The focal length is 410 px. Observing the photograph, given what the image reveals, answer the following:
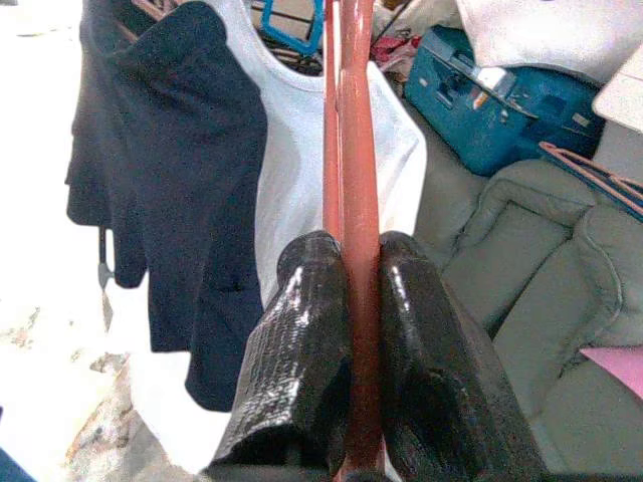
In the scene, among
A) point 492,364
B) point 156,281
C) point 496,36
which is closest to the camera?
point 492,364

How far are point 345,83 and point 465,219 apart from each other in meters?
0.895

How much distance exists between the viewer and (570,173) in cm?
78.3

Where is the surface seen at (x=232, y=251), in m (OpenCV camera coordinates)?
(-0.082, 0.013, 0.378)

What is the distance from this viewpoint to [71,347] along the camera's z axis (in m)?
0.822

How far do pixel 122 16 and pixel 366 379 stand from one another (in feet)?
1.353

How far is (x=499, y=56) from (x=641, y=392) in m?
0.656

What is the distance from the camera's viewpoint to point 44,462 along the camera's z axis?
0.678m

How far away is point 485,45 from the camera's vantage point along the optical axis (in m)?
0.846

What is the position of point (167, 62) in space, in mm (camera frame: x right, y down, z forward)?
(-116, -132, 306)

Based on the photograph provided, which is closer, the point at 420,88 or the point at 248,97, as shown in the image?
the point at 248,97

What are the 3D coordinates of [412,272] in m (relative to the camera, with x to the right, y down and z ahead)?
(0.016, 0.006, 0.073)

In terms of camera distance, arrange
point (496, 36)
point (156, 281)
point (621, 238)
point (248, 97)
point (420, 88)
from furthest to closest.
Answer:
point (420, 88), point (496, 36), point (621, 238), point (156, 281), point (248, 97)

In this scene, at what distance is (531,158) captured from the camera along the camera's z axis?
0.896m

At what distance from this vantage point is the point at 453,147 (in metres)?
1.038

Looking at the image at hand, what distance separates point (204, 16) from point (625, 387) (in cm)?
67.3

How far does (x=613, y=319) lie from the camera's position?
2.023 feet

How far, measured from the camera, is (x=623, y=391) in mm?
558

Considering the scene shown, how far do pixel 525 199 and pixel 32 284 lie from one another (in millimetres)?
1068

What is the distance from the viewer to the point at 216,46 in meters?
0.306

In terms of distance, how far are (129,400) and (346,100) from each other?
0.845 meters

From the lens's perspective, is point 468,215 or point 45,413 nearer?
point 45,413

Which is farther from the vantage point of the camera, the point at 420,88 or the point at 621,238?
the point at 420,88
